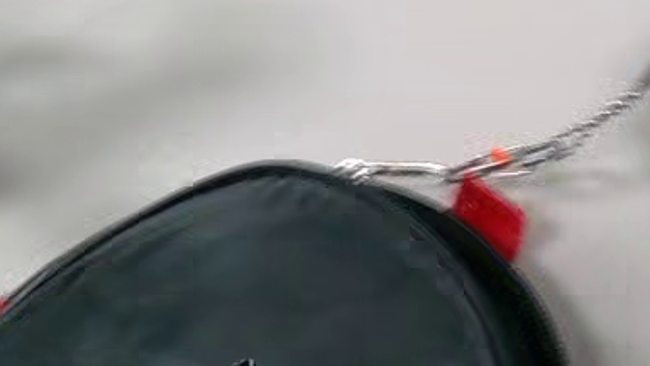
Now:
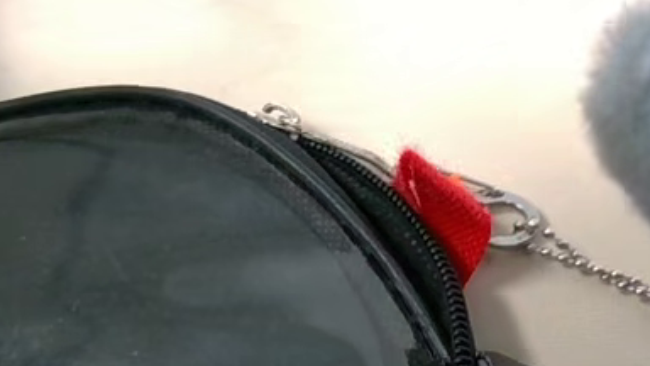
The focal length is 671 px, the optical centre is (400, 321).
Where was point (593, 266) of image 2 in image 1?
[379, 171]
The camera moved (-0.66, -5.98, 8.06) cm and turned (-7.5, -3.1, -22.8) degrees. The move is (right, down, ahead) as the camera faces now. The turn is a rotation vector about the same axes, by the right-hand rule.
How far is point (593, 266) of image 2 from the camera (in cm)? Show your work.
In image 1: (379, 171)
Lens distortion: small
With the camera's turn undone = (379, 171) rotated by (7.5, 3.1, 22.8) degrees = (494, 88)
Parallax in y = 88 - 266 = -178 px
Pixels from centre = 88 - 321 = -233 px
Depth = (focal length * move down - pixels from centre * move ahead) / parallax = (671 * (-5.98) - (-233) * 8.06) / (-178) = (-4012.58 - (-1877.98)) / (-178) = -2134.6 / (-178) = 12.0 cm
